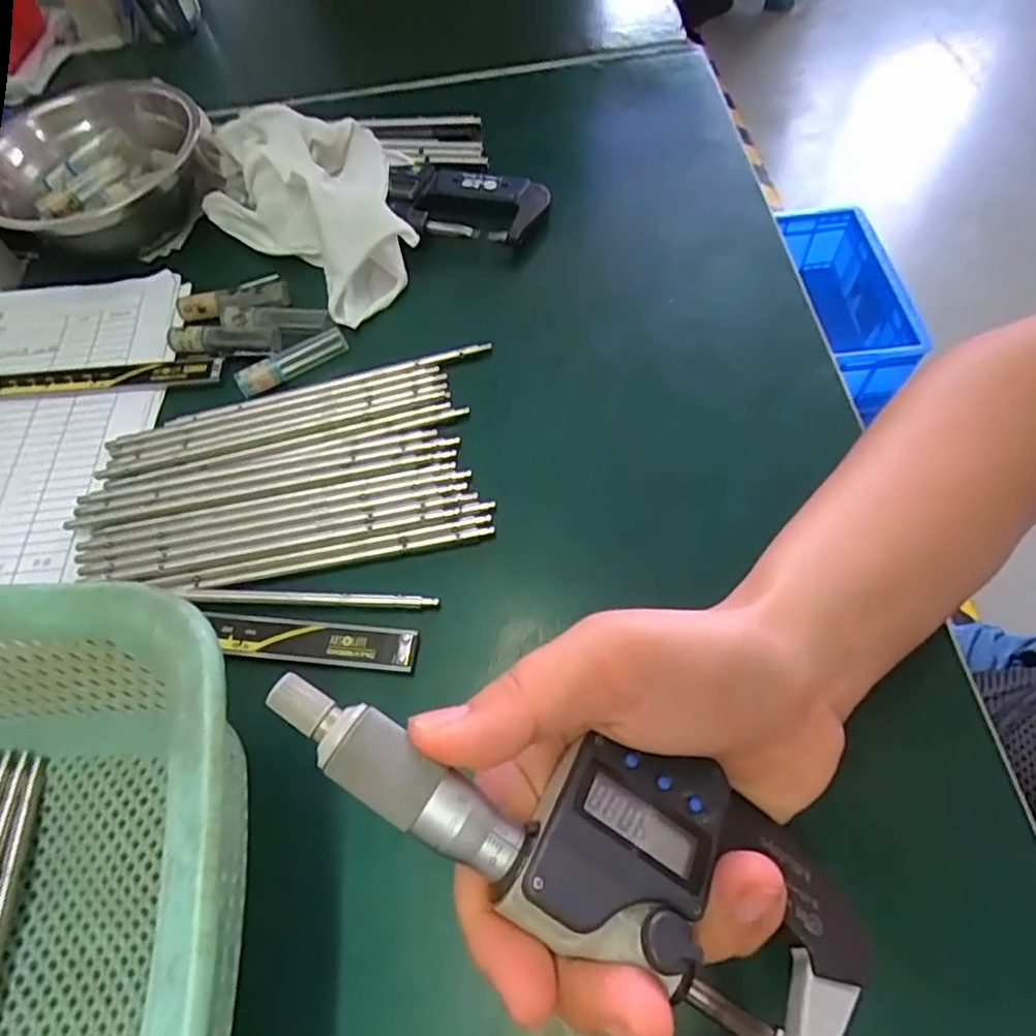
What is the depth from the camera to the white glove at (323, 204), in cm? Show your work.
Edges: (214, 130), (406, 286)
True span across the line of sight ≈ 13.9 cm
Apparent span = √((406 − 214)² + (286 − 130)²) = 247 px
Focal length ≈ 660 px
Depth = focal length × true span / apparent span = 660 × 13.9 / 247 = 37.1 cm
